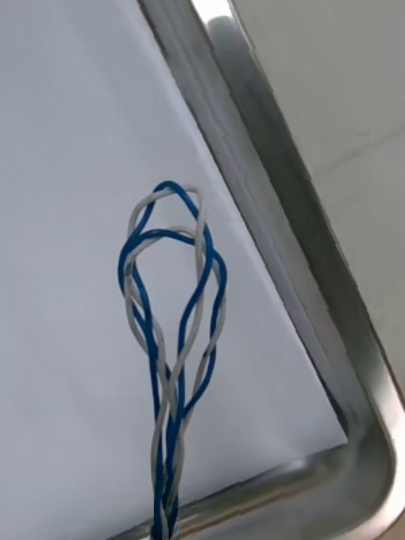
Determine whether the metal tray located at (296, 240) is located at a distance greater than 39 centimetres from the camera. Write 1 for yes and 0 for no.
0
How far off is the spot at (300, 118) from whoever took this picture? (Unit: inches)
~8 inches.
